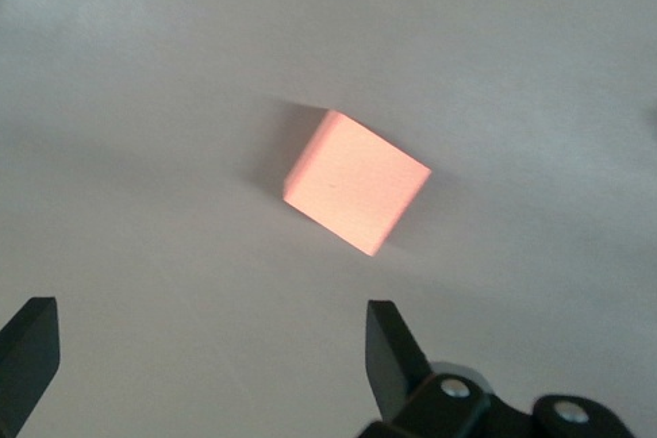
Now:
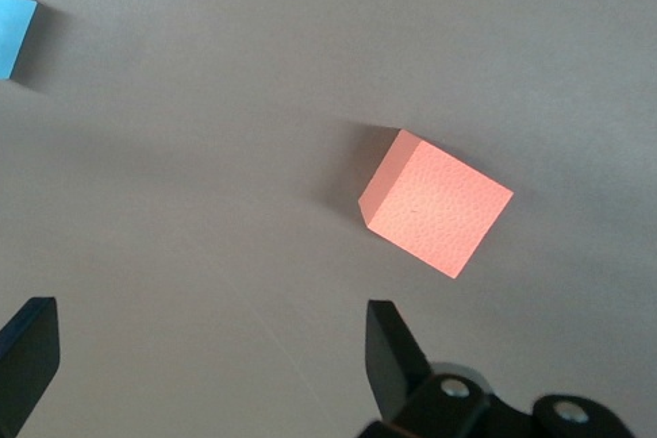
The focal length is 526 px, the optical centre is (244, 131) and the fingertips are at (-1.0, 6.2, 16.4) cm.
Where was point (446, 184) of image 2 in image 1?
[368, 162]
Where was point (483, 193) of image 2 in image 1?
[401, 171]
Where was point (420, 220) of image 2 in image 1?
[337, 195]
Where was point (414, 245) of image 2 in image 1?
[333, 221]
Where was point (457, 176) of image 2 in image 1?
[378, 154]
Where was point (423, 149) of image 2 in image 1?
[349, 128]
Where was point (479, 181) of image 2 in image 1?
[398, 159]
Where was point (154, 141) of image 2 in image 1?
[85, 114]
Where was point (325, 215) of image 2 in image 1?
[252, 194]
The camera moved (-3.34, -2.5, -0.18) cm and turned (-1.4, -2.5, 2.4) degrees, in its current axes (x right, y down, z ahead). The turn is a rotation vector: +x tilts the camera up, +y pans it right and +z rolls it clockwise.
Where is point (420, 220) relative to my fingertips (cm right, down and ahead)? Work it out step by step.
Same point in image 1: (337, 195)
Lens distortion: small
With the camera's turn undone = (337, 195) rotated by (1.4, 2.5, -2.4) degrees = (363, 178)
Disparity in x = 363 - 420 = -57 px
Pixels from centre = 363 - 244 = 119 px
Depth = (focal length * move right - pixels from centre * move ahead) / disparity = (526 * (-3.34) - 119 * (-0.18)) / (-57) = (-1756.84 - (-21.42)) / (-57) = -1735.42 / (-57) = 30.4 cm
Right of the camera = (x - centre x) * depth / focal length = (420 - 244) * 30.4 / 526 = 10.2 cm
Down from the camera = (y - centre y) * depth / focal length = (220 - 131) * 30.4 / 526 = 5.1 cm
From the fingertips = (right, down, depth) - fingertips = (10.2, 5.1, 30.4) - (-1.0, 6.2, 16.4) = (11.2, -1.1, 14.0) cm
If I closed now, would that point be between the fingertips? no
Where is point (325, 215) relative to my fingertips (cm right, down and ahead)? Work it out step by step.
Same point in image 1: (252, 194)
Lens distortion: small
With the camera's turn undone = (252, 194) rotated by (1.4, 2.5, -2.4) degrees = (277, 180)
Disparity in x = 277 - 325 = -48 px
Pixels from centre = 277 - 244 = 33 px
Depth = (focal length * move right - pixels from centre * move ahead) / disparity = (526 * (-3.34) - 33 * (-0.18)) / (-48) = (-1756.84 - (-5.94)) / (-48) = -1750.9 / (-48) = 36.5 cm
Right of the camera = (x - centre x) * depth / focal length = (325 - 244) * 36.5 / 526 = 5.6 cm
Down from the camera = (y - centre y) * depth / focal length = (215 - 131) * 36.5 / 526 = 5.8 cm
From the fingertips = (right, down, depth) - fingertips = (5.6, 5.8, 36.5) - (-1.0, 6.2, 16.4) = (6.6, -0.4, 20.1) cm
If I closed now, would that point be between the fingertips? no
